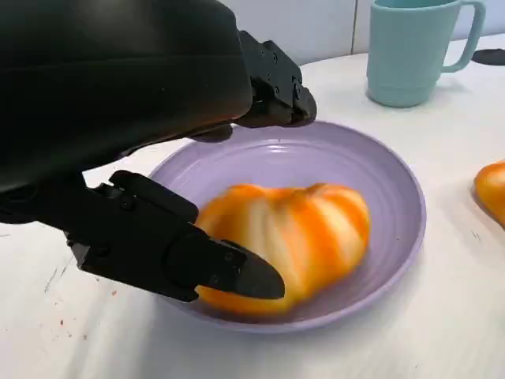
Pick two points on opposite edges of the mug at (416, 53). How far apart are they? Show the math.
True size ≈ 10.4 cm
Edge pixels: (369, 53), (472, 53)
Size in the image = 472 − 369 = 103 px
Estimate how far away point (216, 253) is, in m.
0.10
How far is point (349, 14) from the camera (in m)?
0.43
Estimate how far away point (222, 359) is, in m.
0.16
